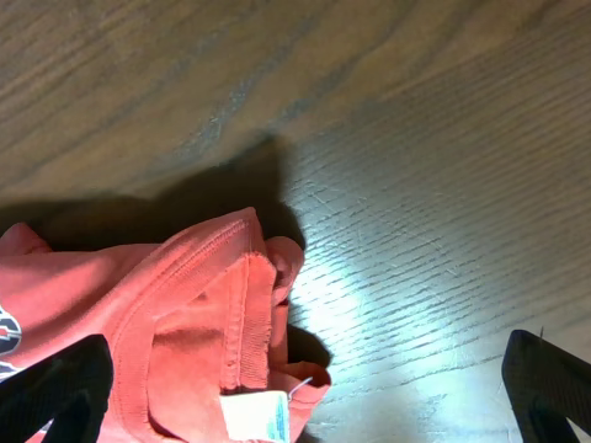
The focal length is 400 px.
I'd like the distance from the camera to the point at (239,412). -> The point at (239,412) sits about 0.206 meters away.
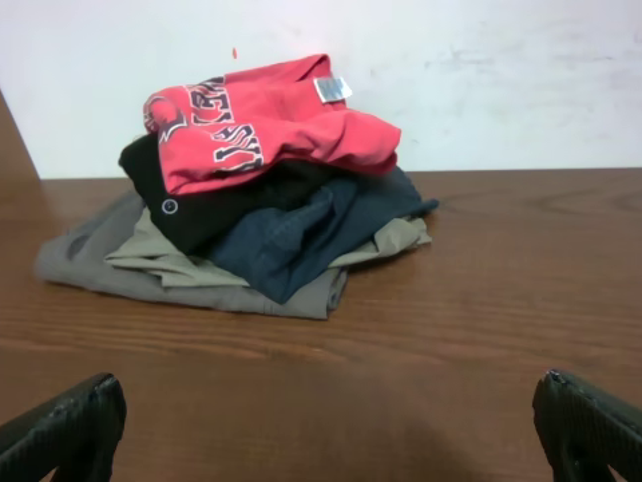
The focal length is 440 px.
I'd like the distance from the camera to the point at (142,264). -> The point at (142,264) sits about 0.377 meters away.
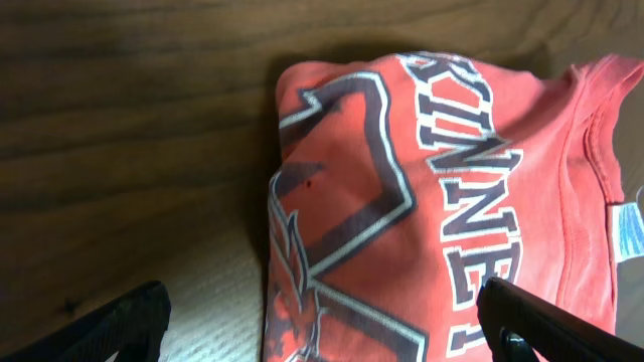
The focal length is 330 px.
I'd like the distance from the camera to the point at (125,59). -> The point at (125,59) sits about 0.116 meters away.
